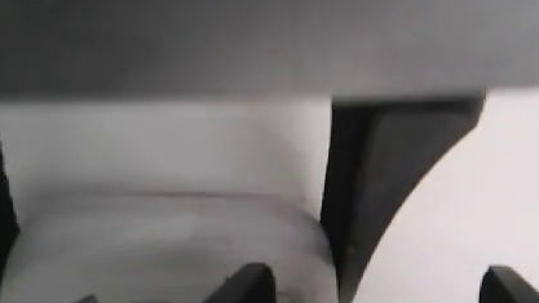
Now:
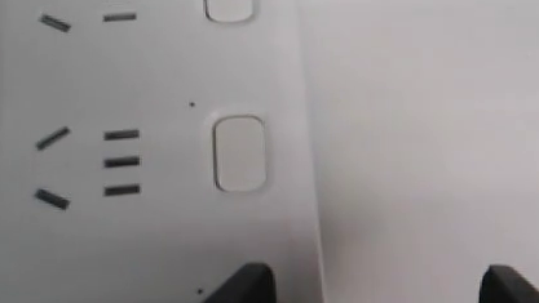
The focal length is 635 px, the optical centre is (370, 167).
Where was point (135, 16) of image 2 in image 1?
out of view
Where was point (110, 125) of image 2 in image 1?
out of view
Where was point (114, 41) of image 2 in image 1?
out of view
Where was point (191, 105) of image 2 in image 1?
out of view
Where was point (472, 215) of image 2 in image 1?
out of view
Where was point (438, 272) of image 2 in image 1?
out of view
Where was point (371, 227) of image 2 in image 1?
out of view
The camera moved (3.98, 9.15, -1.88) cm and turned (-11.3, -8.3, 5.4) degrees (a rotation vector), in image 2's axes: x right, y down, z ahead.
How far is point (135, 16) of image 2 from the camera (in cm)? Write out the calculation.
Same point in image 1: out of view, so can't triangulate
Estimated depth ≈ 15.1 cm
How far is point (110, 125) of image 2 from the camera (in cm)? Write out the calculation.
Same point in image 1: out of view, so can't triangulate
Estimated depth ≈ 14.3 cm
